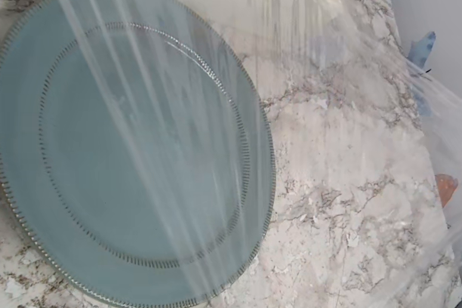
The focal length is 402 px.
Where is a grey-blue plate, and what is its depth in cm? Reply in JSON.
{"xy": [73, 154], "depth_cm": 26.0}
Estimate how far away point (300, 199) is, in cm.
42.0
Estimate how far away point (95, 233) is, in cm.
25.9
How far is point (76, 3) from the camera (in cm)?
27.8
